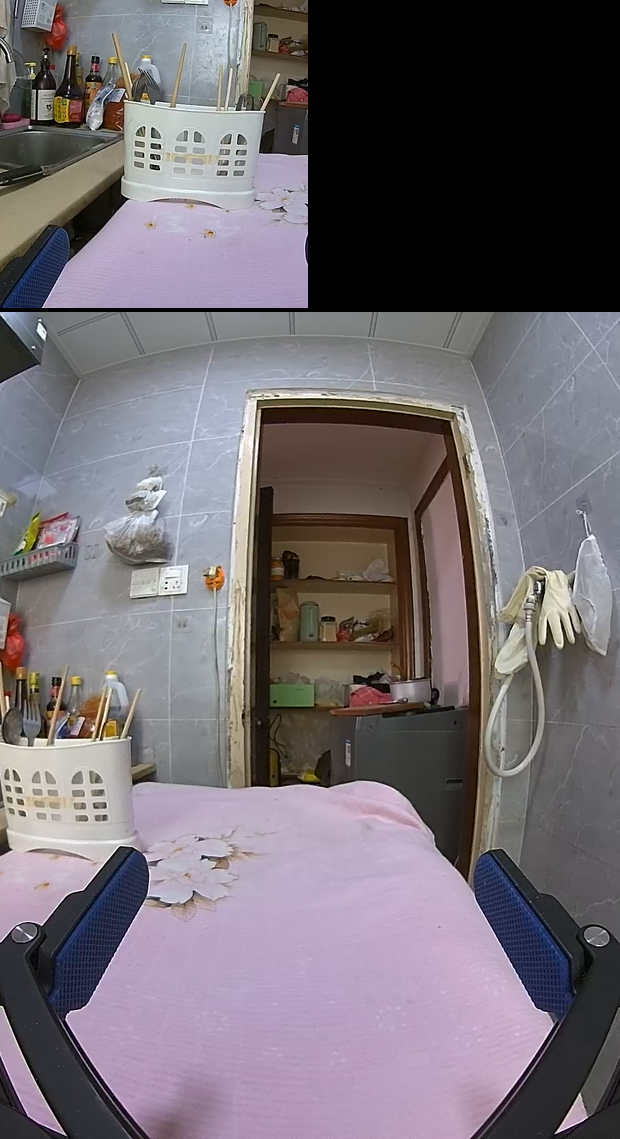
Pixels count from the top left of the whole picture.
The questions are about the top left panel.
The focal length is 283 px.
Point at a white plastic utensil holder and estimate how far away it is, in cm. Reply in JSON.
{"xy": [190, 154], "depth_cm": 34.1}
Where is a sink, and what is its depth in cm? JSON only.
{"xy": [45, 145], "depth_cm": 77.4}
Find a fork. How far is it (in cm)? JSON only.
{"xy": [151, 88], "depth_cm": 88.9}
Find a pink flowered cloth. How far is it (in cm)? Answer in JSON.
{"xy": [197, 306], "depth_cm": 17.0}
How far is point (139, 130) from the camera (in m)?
0.348
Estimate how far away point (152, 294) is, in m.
0.180
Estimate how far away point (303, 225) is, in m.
0.295
